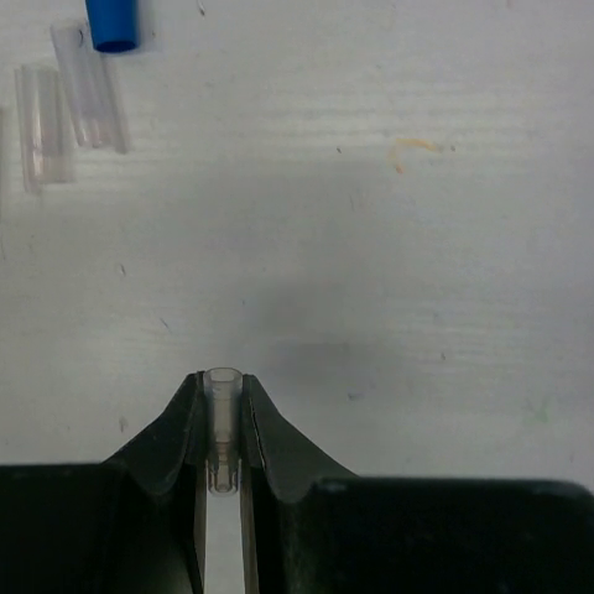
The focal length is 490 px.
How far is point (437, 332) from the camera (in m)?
0.167
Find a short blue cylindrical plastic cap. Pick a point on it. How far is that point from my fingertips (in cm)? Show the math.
Where the fingertips would meet: at (223, 363), depth ≈ 14.9 cm
Short blue cylindrical plastic cap: at (120, 37), depth ≈ 15.3 cm
Forward = object depth − fingertip depth = 15.3 − 14.9 = 0.4 cm
Right of the fingertips ≈ -3.2 cm
Down from the fingertips ≈ -10.2 cm
Distance = √(forward² + right² + down²) = √(0.4² + (-3.2)² + (-10.2)²) = 10.7 cm
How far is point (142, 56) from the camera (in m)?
0.164
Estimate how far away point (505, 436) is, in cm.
17.1
